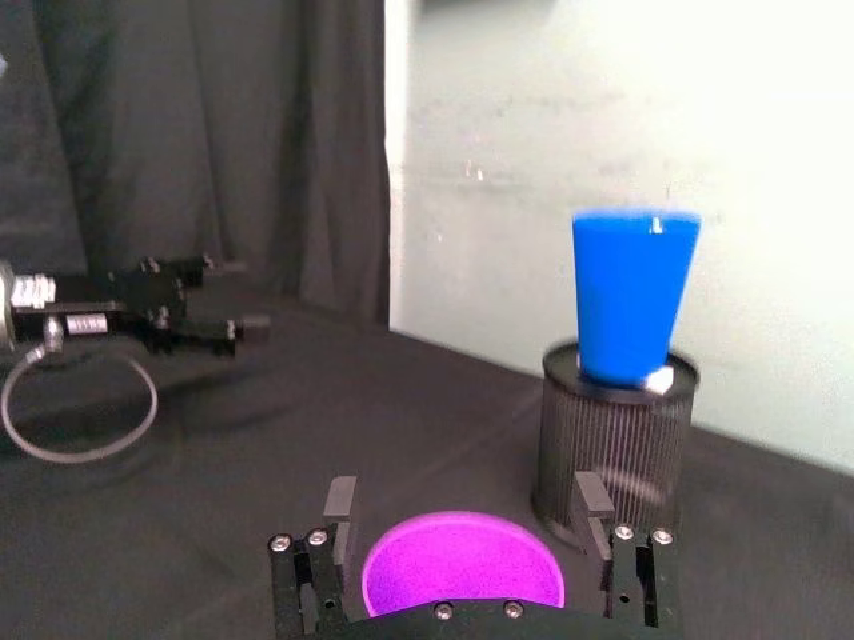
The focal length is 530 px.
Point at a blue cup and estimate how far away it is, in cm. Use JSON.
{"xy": [633, 252], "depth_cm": 24.5}
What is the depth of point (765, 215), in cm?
61.8
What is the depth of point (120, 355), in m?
0.562
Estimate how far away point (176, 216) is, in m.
0.793
